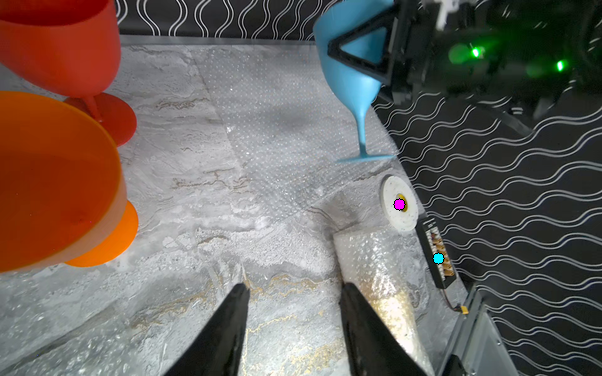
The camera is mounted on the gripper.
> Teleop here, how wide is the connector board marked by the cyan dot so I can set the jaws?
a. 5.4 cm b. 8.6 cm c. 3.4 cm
a
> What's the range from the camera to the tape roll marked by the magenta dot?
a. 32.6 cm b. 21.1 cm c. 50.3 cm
c
